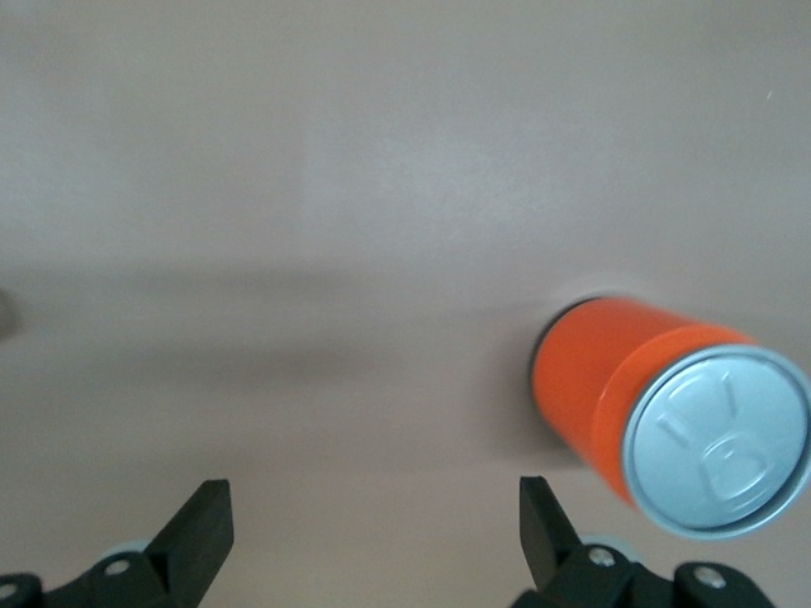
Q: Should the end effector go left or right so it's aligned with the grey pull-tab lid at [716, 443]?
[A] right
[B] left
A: A
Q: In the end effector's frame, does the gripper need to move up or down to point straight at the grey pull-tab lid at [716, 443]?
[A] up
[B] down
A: B
